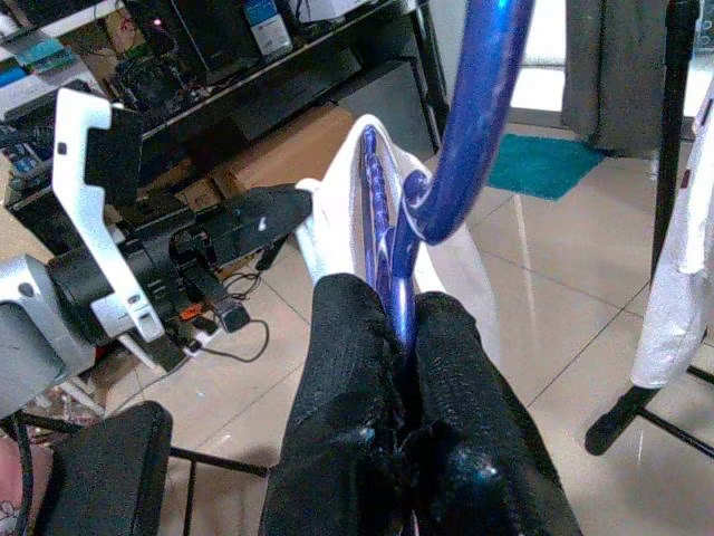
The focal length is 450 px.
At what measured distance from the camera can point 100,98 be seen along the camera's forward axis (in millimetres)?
169

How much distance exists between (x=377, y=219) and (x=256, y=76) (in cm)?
134.8

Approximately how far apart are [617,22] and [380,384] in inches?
55.37

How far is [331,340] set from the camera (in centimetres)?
7.0

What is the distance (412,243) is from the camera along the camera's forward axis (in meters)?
0.08

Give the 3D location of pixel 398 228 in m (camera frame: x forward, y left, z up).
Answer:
(0.079, -0.007, 0.006)

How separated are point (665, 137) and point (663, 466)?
57.7 cm

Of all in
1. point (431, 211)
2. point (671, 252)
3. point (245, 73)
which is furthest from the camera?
point (245, 73)

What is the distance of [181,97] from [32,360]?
1.34 metres

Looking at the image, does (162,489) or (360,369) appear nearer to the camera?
(360,369)

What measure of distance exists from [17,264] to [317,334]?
183mm

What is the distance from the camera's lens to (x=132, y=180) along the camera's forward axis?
0.631 ft

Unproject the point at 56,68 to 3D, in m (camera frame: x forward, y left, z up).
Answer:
(1.449, 0.981, 0.626)

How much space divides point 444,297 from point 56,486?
102.0 centimetres

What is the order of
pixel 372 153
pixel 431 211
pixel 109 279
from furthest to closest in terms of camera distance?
pixel 109 279 → pixel 372 153 → pixel 431 211

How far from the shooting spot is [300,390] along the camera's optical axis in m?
0.07

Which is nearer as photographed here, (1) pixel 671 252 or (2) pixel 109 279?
(2) pixel 109 279

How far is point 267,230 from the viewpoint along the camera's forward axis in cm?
22.6

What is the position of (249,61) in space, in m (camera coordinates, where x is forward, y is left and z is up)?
(1.364, 0.335, 0.609)

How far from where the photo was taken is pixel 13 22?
1348 millimetres

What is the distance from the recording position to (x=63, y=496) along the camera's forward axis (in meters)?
0.80

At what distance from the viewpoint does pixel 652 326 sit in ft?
1.92
